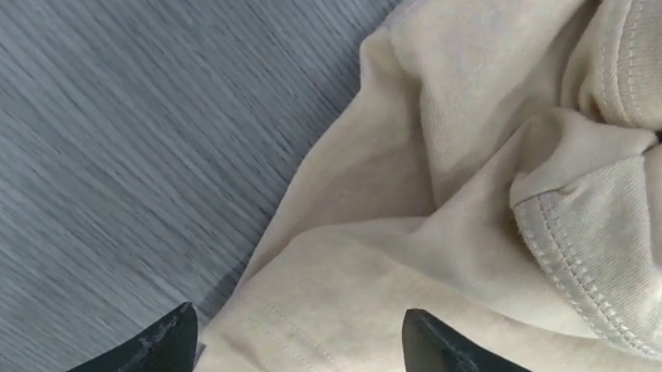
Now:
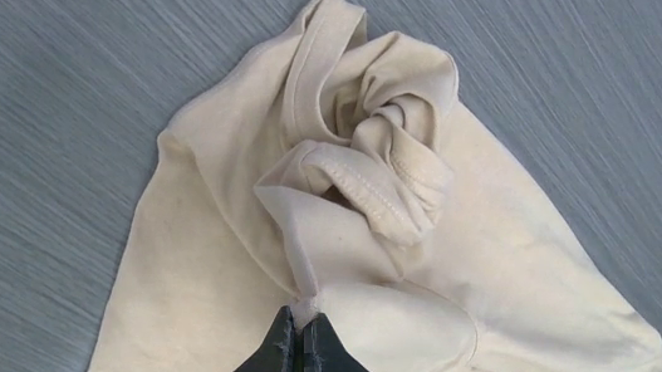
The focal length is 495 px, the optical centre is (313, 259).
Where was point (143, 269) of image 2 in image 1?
[293, 262]
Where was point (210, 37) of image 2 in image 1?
out of view
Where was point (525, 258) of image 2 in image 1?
out of view
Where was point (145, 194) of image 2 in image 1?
[319, 141]
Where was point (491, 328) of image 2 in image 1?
out of view
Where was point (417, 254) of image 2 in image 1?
out of view
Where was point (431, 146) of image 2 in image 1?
out of view
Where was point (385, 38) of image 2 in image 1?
out of view
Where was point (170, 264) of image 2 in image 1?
[335, 261]
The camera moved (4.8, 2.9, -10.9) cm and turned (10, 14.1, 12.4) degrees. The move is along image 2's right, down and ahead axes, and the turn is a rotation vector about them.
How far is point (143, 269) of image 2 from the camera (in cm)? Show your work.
In image 1: (293, 262)
Lens distortion: small
Corrected for the turn = (293, 262) rotated by (-10, -14.1, -12.4) degrees = (177, 369)
Disparity in y = 369 - 269 = 100 px
Pixels from centre = 369 - 259 = 110 px
Depth = (focal length * move down - pixels from centre * move ahead) / disparity = (495 * 2.9 - 110 * (-10.9)) / 100 = (1435.5 - (-1199)) / 100 = 2634.5 / 100 = 26.3 cm
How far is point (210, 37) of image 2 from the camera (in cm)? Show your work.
In image 1: out of view, so can't triangulate
Depth by eye ≈ 26.2 cm
